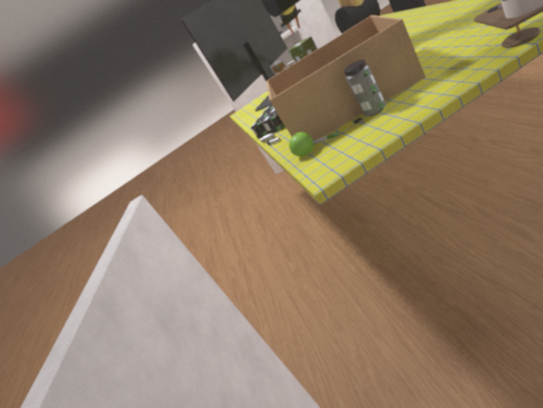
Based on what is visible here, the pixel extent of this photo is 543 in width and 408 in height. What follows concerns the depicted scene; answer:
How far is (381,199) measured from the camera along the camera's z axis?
1.909 m

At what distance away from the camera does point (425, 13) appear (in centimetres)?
165.9

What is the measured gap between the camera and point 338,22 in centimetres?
144.0

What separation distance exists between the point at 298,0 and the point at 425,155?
97.6 cm

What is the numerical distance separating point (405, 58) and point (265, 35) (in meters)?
1.010

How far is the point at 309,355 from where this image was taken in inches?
54.61

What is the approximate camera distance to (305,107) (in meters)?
1.131

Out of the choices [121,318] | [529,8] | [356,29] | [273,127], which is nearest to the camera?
[121,318]

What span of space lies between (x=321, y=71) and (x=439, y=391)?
0.902m

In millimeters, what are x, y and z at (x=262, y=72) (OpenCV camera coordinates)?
(-41, -597, 1832)

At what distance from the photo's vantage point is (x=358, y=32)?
1324 mm

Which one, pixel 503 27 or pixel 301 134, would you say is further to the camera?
pixel 301 134

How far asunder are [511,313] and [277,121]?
0.930 m

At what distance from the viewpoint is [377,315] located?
1366mm

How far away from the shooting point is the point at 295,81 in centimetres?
138.4

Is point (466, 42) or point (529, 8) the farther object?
point (466, 42)

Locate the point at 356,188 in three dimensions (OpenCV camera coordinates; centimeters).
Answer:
(44.8, -8.3, 211.4)
